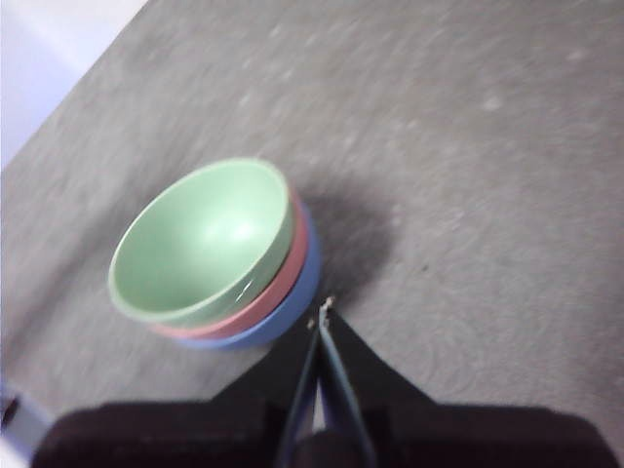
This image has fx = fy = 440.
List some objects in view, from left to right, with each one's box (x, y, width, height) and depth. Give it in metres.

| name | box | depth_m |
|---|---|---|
| green bowl | [108, 159, 185, 169] | 0.405 |
| pink bowl | [151, 191, 157, 147] | 0.303 |
| blue bowl | [176, 206, 145, 143] | 0.325 |

